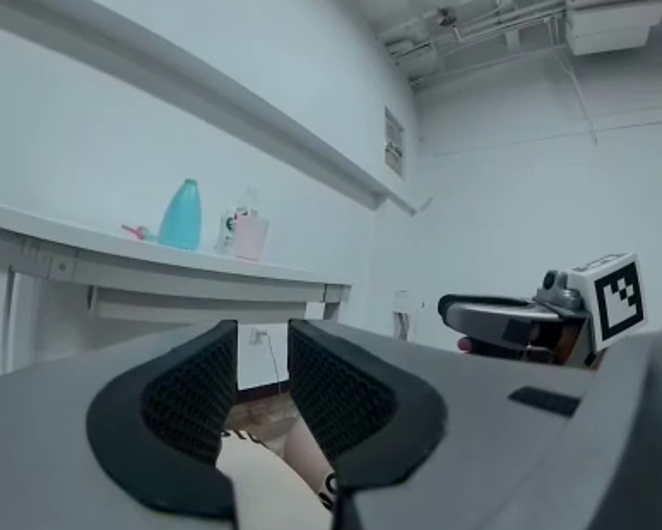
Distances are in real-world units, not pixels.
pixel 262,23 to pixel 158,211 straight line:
1.06m
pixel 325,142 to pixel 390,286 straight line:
1.44m
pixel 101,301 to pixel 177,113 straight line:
0.87m
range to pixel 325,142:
1.34m
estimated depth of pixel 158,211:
0.80m
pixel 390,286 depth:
2.36m
